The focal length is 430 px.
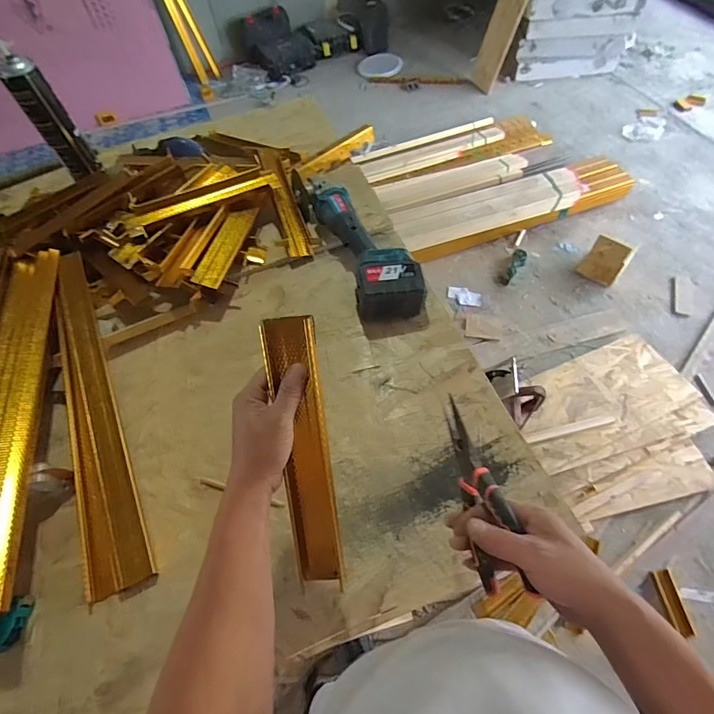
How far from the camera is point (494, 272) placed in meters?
1.892

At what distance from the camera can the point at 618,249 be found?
1.764m

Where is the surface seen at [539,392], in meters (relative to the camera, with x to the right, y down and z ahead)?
(0.585, 0.114, 1.377)

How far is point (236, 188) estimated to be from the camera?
0.855 metres

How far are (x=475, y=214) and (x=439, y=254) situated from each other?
25.5 cm

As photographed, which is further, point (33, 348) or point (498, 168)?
point (498, 168)

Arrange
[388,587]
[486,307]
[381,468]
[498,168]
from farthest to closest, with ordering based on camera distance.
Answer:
[498,168]
[486,307]
[381,468]
[388,587]

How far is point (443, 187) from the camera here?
214.7cm

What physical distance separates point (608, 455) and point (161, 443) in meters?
1.352

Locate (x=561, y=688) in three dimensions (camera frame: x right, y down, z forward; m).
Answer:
(0.138, 0.225, 0.290)

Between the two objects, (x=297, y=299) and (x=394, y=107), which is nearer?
(x=297, y=299)

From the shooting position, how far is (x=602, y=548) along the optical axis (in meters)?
1.263

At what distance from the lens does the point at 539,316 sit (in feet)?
5.716

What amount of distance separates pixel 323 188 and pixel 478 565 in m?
0.716

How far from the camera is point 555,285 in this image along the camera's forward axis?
6.038 ft

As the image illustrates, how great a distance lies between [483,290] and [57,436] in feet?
5.260

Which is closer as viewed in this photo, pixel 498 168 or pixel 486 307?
pixel 486 307

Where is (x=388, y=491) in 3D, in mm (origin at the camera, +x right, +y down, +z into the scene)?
(46, 194, 618)

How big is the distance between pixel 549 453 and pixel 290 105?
1297mm

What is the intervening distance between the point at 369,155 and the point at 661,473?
1967 millimetres

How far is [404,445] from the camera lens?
65.4 cm

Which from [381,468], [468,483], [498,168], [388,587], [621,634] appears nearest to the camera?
[621,634]

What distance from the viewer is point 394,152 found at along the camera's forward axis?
2.295 metres
